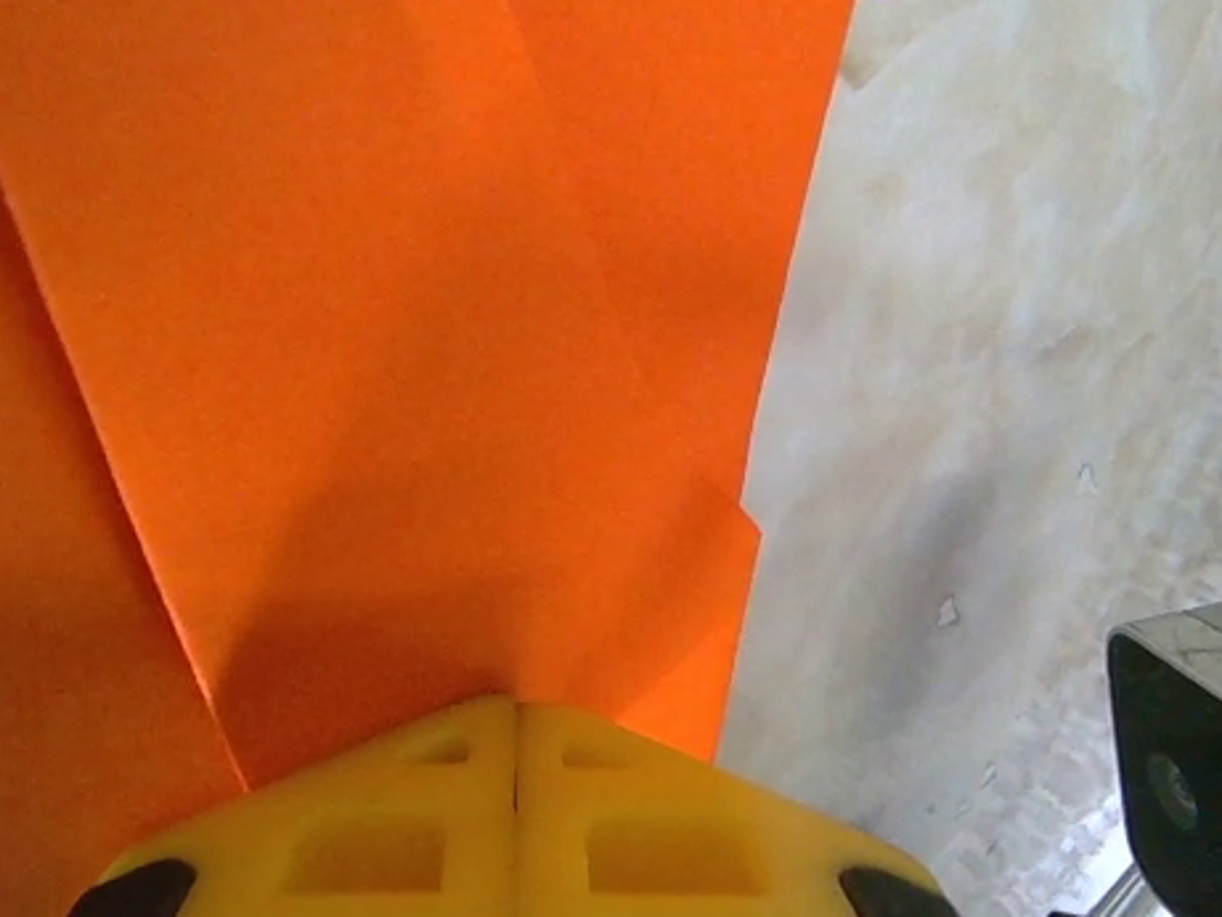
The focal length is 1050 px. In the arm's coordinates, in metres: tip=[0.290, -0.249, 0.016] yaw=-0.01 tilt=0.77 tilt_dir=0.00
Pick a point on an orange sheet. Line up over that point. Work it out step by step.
Orange sheet: at (237, 261)
Going straight down, the gripper lands at: (500, 742)
Gap right in the picture ~ -0.021 m
Gap up in the picture ~ 0.051 m
Picture right, in the arm's axes = (cos(yaw), sin(yaw)) = (cos(-0.01), sin(-0.01)) = (1.000, -0.010)
Picture up, in the arm's axes = (-sin(yaw), cos(yaw)) = (0.010, 1.000)
Move = gap right * picture right + gap up * picture up = -0.021 * (1.000, -0.010) + 0.051 * (0.010, 1.000) = (-0.020, 0.051) m
Goal = tip + move = (0.290, -0.249) + (-0.020, 0.051) = (0.270, -0.198) m
Distance to move = sqrt((-0.020)**2 + 0.051**2) = 0.055 m
Lined up already (within 0.02 m)? 0.055 >= 0.02, so no
